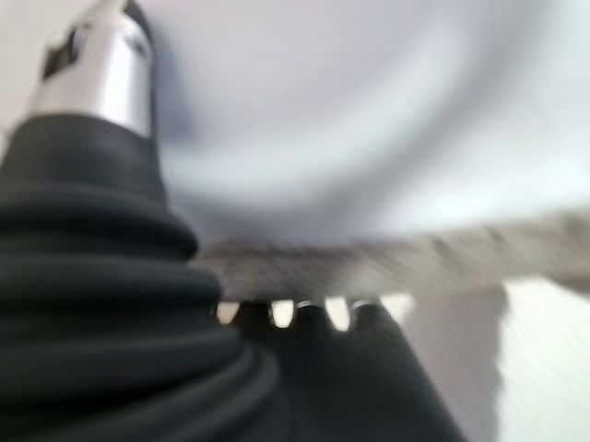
Query: does the camera sit more than 10 centimetres from point column 479, row 395
Result: Yep
Query: depth of point column 476, row 350
A rough figure will do. Use a full sentence.
Result: Seen from the camera, point column 476, row 350 lies at a depth of 25 centimetres.
Query: Where along the depth axis is point column 463, row 343, counting from the camera? A rough figure will do. Use a full sentence.
Result: The distance between the lens and point column 463, row 343 is 25 centimetres.
